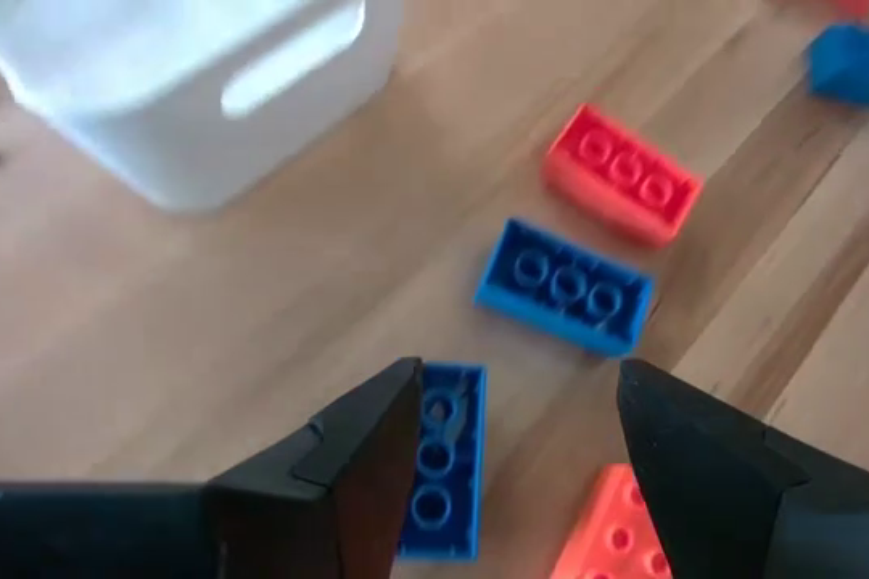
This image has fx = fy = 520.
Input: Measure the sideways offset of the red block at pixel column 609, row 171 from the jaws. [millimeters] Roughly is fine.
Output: 44 to the right
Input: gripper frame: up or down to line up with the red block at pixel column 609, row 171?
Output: up
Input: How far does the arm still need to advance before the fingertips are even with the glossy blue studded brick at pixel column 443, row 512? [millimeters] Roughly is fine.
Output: 42
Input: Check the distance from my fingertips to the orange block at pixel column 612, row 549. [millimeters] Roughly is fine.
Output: 104
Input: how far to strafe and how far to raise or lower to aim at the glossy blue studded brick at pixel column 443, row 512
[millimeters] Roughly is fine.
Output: 23 to the left / 73 down
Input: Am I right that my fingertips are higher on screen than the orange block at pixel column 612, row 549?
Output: yes
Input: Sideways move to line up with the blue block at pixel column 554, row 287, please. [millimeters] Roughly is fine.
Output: 17 to the right
